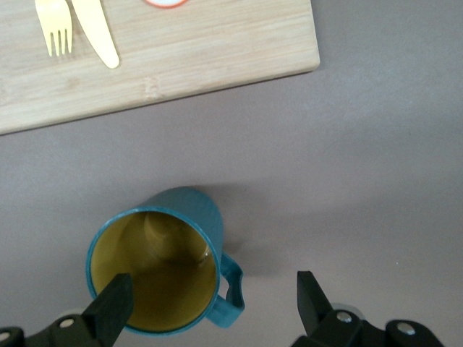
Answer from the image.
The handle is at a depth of 179 millimeters.
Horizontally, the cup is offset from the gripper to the left.
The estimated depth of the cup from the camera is 259 millimeters.
